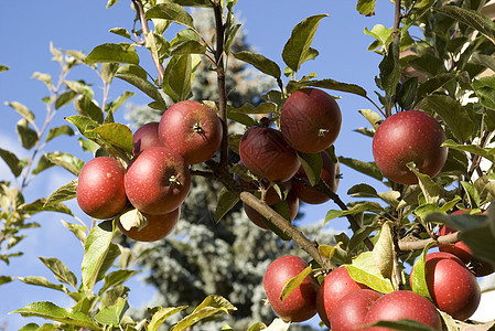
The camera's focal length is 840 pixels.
600 mm — is the apple cluster at (152, 171) closer than that to the camera? (Y/N) -> N
Compute the depth of the surface at (154, 140) in camera coordinates. No need to be exact. -> Close to 878 mm.
How far does the green leaf at (96, 252) lie from the point of view of this shot? No need to be exact. -> Estimated at 846 mm.
